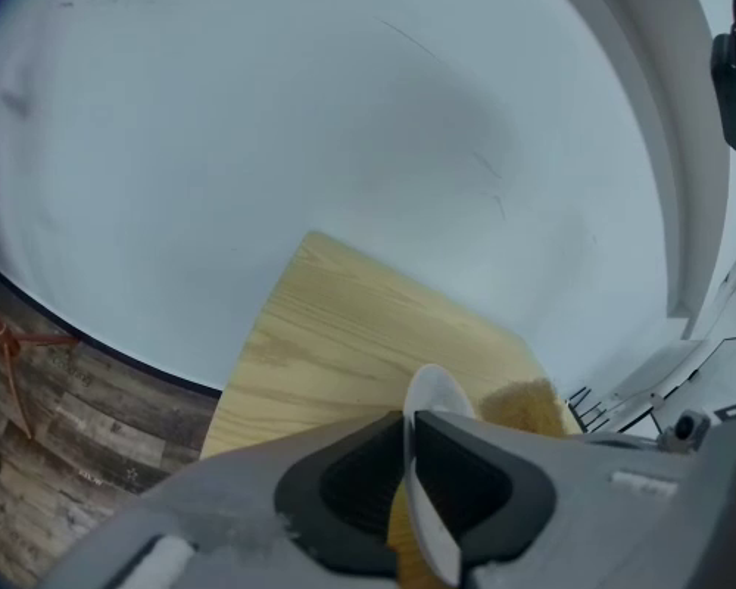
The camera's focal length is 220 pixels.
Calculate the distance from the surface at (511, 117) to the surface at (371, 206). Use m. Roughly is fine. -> Around 0.26 m.
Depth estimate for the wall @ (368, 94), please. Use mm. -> Around 234 mm.
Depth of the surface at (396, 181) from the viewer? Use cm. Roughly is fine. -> Around 31 cm.
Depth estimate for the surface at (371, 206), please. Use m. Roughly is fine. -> Around 0.33 m.
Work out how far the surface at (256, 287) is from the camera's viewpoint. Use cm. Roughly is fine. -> Around 40 cm.
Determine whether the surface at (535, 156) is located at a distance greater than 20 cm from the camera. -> Yes.
